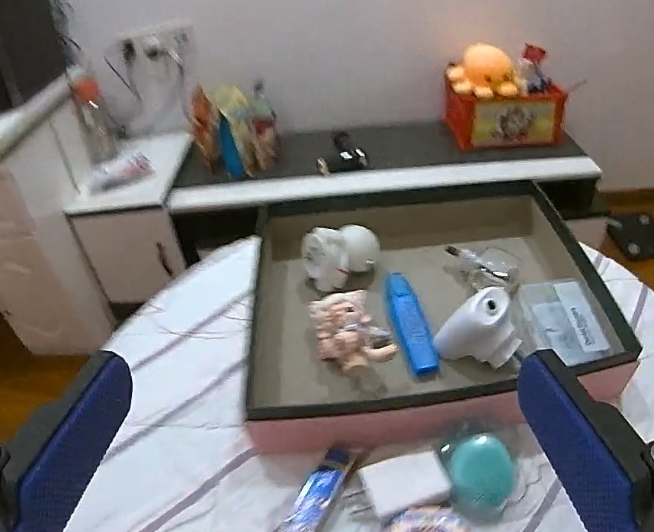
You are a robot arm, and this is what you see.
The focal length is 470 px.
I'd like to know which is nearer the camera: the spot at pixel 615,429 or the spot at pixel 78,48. the spot at pixel 615,429
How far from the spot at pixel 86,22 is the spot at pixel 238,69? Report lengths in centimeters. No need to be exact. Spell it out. fifty-one centimetres
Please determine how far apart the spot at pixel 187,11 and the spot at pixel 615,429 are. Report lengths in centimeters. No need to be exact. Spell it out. one hundred thirty-nine centimetres
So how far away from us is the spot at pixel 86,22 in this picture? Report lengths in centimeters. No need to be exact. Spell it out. one hundred fourteen centimetres
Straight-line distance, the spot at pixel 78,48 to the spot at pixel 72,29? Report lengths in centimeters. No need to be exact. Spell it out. seven centimetres
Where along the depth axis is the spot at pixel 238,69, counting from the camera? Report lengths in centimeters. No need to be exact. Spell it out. one hundred twenty-eight centimetres
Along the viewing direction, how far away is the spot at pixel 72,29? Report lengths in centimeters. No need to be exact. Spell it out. one hundred fifteen centimetres
